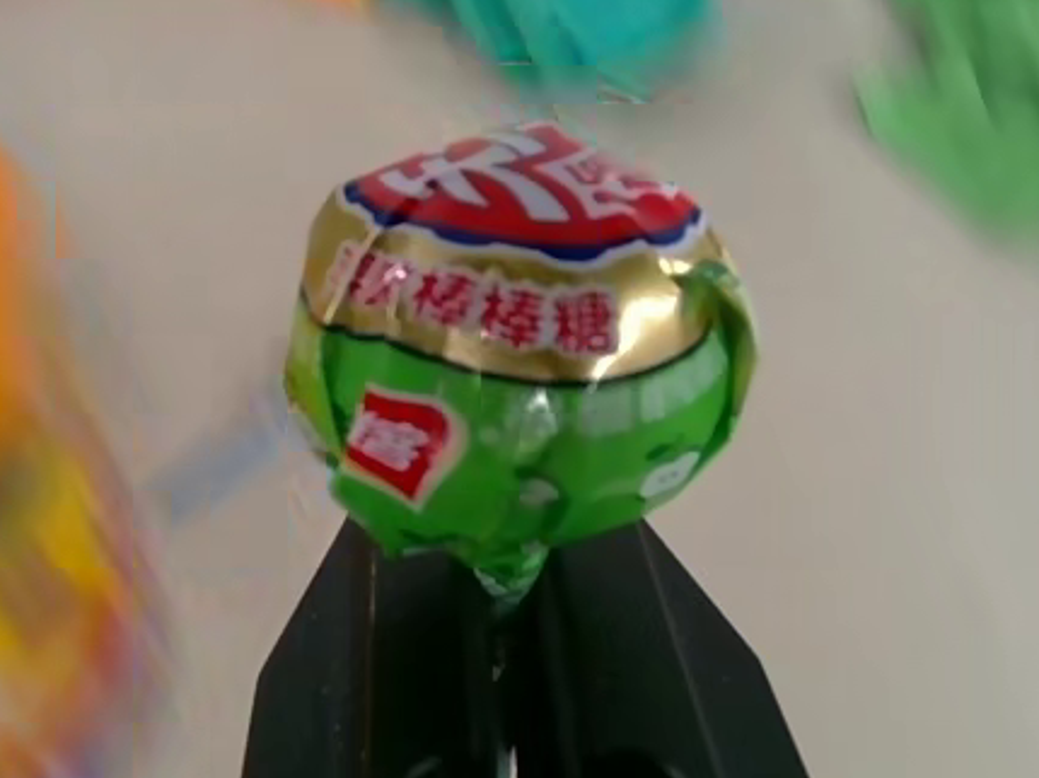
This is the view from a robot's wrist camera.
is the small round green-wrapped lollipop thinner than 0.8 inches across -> no
